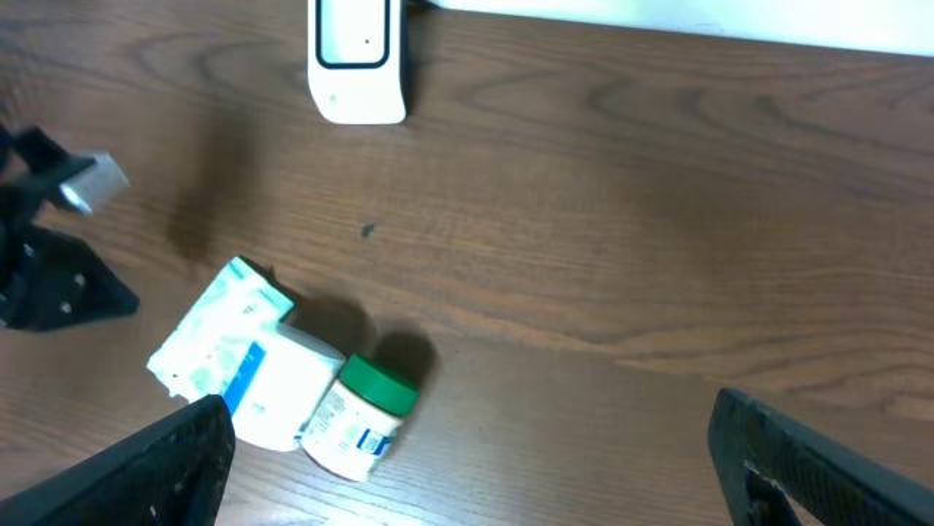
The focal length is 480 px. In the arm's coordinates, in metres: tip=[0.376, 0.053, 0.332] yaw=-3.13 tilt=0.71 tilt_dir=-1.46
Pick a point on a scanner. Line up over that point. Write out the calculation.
Scanner: pixel (358, 60)
Going straight down, the gripper lands at: (497, 406)
Gap right in the image ≈ -0.122 m
Gap up in the image ≈ 0.308 m
Image right, in the arm's axes = (cos(yaw), sin(yaw)) = (cos(-3.13), sin(-3.13)) = (-1.000, -0.012)
Image up, in the arm's axes = (-sin(yaw), cos(yaw)) = (0.012, -1.000)
Move = gap right × image right + gap up × image up = -0.122 × (-1.000, -0.012) + 0.308 × (0.012, -1.000) = (0.126, -0.307) m
Goal = tip + move = (0.376, 0.053) + (0.126, -0.307) = (0.502, -0.254) m
Distance to move = √(0.126² + (-0.307)²) = 0.332 m
Already lined up (within 0.02 m)? 0.332 ≥ 0.02, so no
